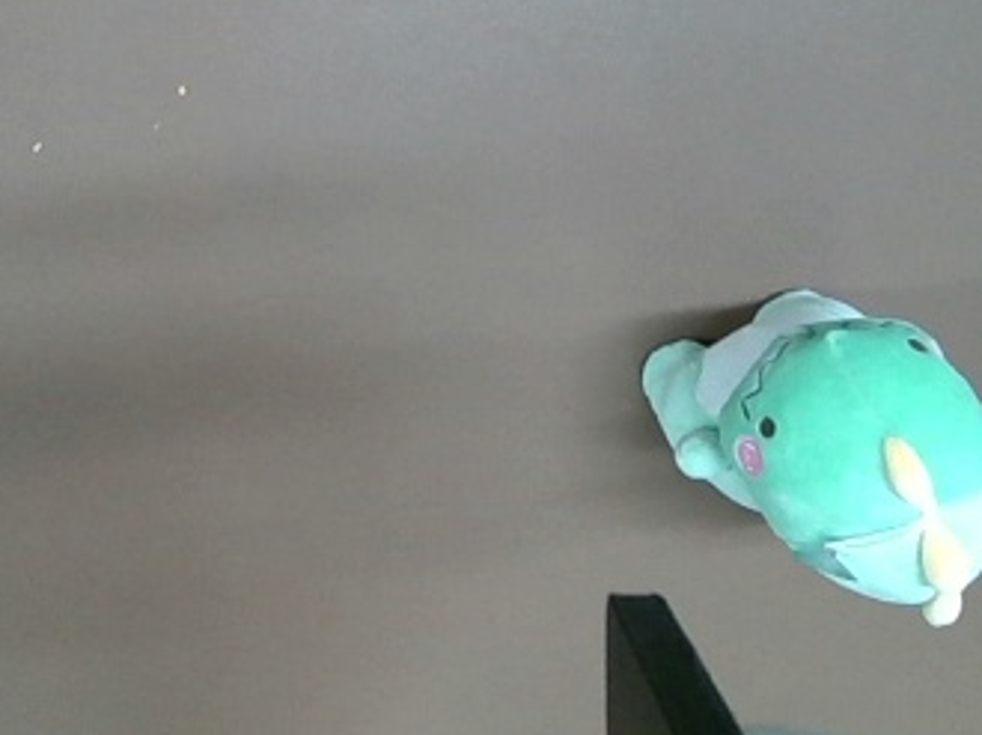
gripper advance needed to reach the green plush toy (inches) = 11
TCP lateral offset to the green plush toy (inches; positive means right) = +8
